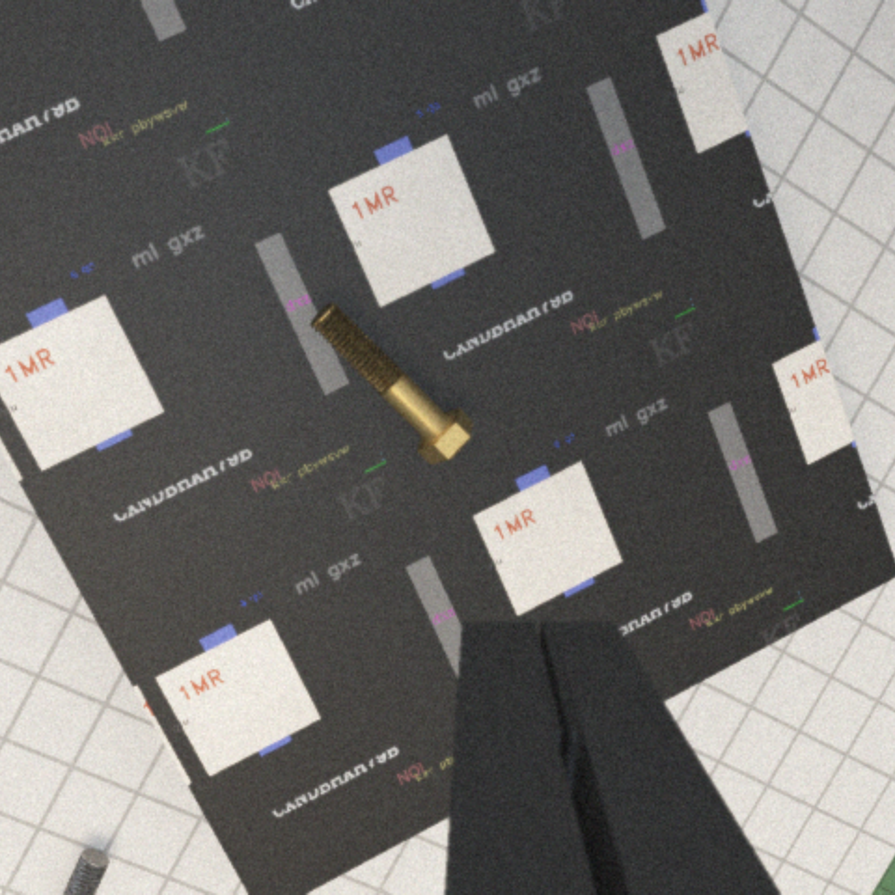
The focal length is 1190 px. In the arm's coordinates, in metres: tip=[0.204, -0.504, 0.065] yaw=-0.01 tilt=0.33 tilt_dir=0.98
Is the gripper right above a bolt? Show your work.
Bolt: at (396, 386)
Spot straight below the gripper: (355, 472)
Gap right in the picture ≈ 0.006 m
Gap up in the picture ≈ 0.016 m
Picture right, in the arm's axes = (cos(yaw), sin(yaw)) = (cos(-0.01), sin(-0.01)) = (1.000, -0.010)
Picture up, in the arm's axes = (-sin(yaw), cos(yaw)) = (0.010, 1.000)
Move = gap right × picture right + gap up × picture up = 0.006 × (1.000, -0.010) + 0.016 × (0.010, 1.000) = (0.006, 0.016) m
Target = tip + move = (0.204, -0.504) + (0.006, 0.016) = (0.210, -0.488) m
Distance to move = √(0.006² + 0.016²) = 0.017 m
Lined up (within 0.02 m)? 0.017 < 0.02, so yes
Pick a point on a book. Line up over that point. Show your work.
Book: at (254, 457)
Spot straight below the gripper: (355, 472)
Gap right in the picture ≈ -0.018 m
Gap up in the picture ≈ 0.003 m
Picture right, in the arm's axes = (cos(yaw), sin(yaw)) = (cos(-0.01), sin(-0.01)) = (1.000, -0.010)
Picture up, in the arm's axes = (-sin(yaw), cos(yaw)) = (0.010, 1.000)
Move = gap right × picture right + gap up × picture up = -0.018 × (1.000, -0.010) + 0.003 × (0.010, 1.000) = (-0.018, 0.003) m
Target = tip + move = (0.204, -0.504) + (-0.018, 0.003) = (0.186, -0.501) m
Distance to move = √((-0.018)² + 0.003²) = 0.018 m
Lined up to begin with (within 0.02 m)? 0.018 < 0.02, so yes
